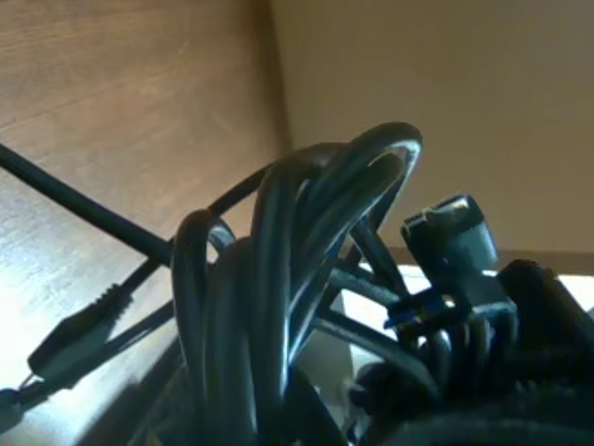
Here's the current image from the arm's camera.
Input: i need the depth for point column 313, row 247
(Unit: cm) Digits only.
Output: 10.7
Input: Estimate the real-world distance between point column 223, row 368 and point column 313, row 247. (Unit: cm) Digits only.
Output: 3.2
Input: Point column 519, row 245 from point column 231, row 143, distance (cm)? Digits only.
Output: 43.0
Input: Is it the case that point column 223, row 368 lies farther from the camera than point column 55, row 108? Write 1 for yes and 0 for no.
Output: 0
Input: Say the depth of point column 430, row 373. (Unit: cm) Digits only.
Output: 17.5
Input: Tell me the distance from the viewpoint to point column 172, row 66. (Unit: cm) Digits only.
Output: 55.0
